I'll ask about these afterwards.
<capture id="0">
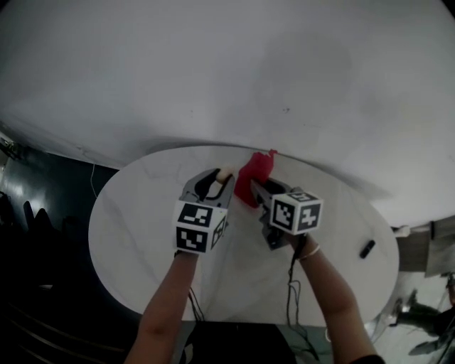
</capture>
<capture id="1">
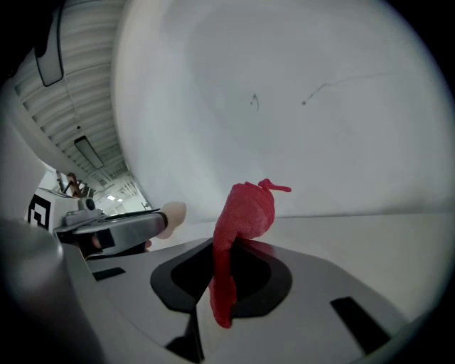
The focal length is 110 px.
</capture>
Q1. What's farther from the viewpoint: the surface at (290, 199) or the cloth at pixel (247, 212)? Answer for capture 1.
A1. The surface at (290, 199)

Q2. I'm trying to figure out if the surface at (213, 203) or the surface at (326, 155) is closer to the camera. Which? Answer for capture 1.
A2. The surface at (326, 155)

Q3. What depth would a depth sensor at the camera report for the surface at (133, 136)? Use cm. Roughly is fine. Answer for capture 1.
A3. 62cm

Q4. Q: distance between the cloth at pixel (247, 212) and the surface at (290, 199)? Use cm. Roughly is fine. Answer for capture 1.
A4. 11cm

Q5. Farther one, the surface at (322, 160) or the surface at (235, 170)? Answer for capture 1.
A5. The surface at (235, 170)

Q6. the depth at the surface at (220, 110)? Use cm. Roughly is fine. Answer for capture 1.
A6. 17cm

